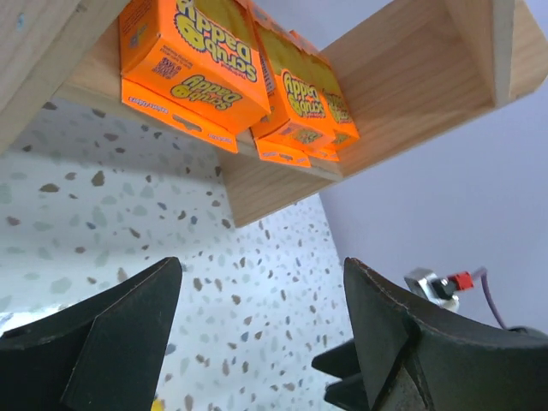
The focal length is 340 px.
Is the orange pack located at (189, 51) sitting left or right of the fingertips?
It's left for the orange pack located at (189, 51).
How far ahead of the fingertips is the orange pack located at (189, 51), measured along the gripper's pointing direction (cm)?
I'd say 12.4 centimetres.
